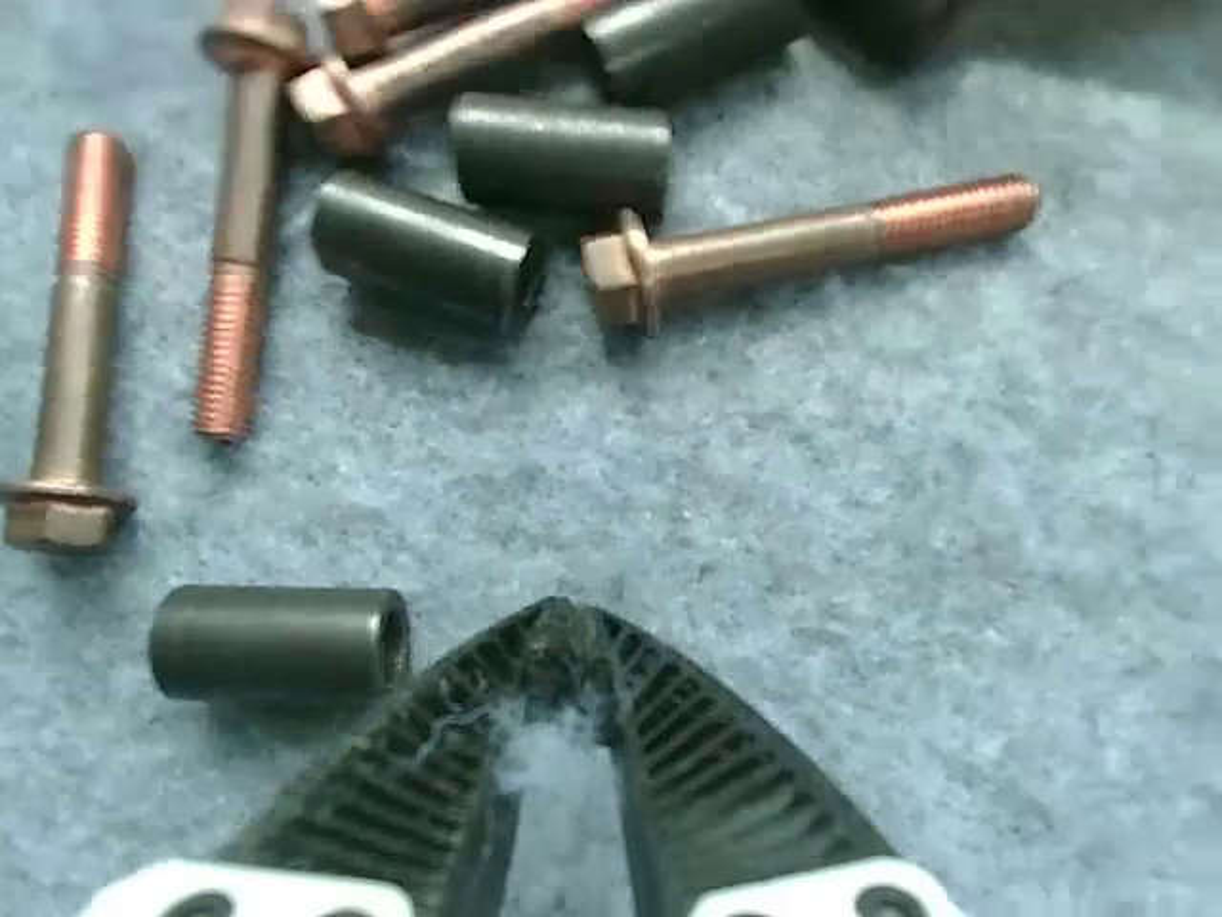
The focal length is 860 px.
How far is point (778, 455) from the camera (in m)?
0.142
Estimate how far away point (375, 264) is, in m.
0.136
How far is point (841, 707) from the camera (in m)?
0.136
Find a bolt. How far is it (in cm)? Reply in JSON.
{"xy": [642, 277], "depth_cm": 13.2}
